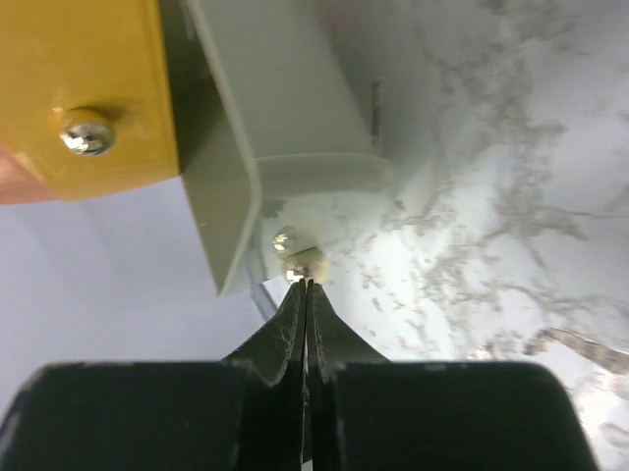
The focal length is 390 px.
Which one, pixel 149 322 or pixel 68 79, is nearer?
pixel 68 79

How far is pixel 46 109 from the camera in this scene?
0.17 m

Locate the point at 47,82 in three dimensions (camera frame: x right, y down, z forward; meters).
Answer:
(-0.106, -0.062, 0.152)

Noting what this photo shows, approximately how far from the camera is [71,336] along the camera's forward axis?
2.037 feet

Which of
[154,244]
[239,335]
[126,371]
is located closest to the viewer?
[126,371]

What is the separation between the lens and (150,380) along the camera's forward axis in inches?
1.30

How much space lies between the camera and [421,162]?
0.18 metres

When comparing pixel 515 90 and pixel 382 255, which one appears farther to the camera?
pixel 382 255

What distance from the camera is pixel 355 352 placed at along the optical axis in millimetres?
81

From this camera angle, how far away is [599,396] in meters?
0.13

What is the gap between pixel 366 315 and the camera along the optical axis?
294 mm

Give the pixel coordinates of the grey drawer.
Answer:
(285,108)

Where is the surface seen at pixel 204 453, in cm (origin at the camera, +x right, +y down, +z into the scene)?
(-0.8, 1.7, 2.9)

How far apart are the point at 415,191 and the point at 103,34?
148mm

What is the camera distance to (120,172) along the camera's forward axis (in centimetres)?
24.6

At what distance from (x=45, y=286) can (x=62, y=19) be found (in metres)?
0.56

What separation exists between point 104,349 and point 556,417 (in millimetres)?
758

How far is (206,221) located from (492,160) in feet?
0.65
